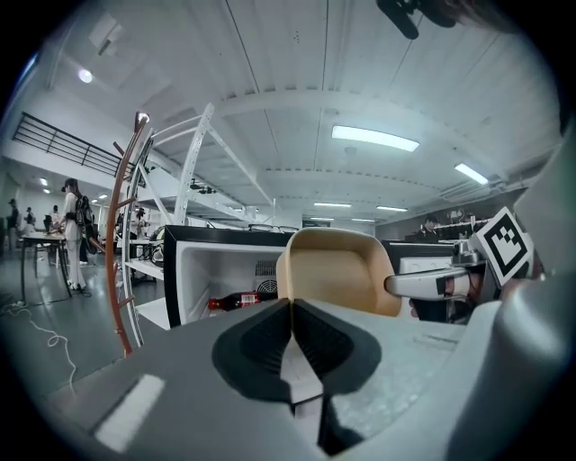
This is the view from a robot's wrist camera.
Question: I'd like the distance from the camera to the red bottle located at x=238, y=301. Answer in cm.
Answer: 30.9 centimeters

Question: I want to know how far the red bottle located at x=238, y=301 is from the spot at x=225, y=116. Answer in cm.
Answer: 211.3 centimeters

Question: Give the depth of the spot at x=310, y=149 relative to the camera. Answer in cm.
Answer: 224.3 centimeters

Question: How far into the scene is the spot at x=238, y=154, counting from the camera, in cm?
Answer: 197.3 centimeters

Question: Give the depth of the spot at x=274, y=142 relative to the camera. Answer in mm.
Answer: 2117 millimeters

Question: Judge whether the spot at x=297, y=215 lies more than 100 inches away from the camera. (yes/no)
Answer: yes

